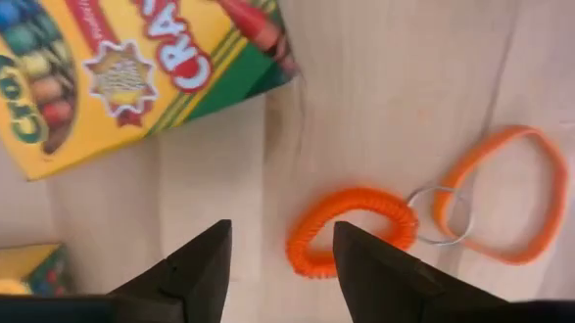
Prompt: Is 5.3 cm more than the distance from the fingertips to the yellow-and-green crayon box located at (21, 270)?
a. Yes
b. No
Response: b

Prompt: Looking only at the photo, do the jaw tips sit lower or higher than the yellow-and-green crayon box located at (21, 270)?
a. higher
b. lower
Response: a

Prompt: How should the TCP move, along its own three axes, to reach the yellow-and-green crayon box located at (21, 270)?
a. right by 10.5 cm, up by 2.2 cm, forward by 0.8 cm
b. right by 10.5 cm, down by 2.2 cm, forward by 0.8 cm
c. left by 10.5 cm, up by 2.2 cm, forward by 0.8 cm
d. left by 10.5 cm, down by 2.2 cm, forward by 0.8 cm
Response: d

